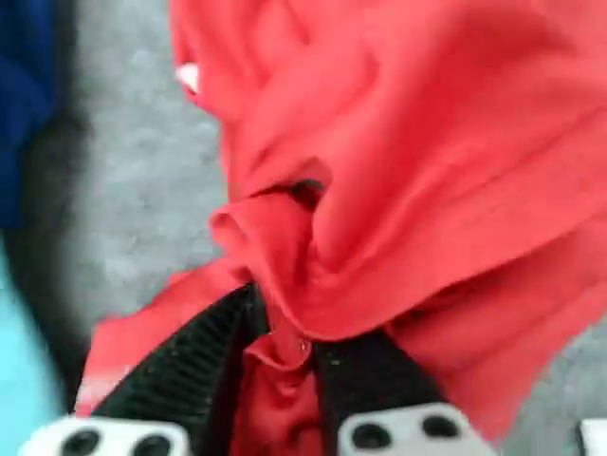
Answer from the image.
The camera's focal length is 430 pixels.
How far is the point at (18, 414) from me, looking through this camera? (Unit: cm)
13.8
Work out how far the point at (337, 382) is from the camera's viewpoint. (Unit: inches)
3.5
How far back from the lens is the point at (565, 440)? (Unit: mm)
147
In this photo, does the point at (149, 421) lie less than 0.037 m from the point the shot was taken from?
no
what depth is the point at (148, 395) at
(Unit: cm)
8.5
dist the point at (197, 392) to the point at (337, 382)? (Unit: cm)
2.8
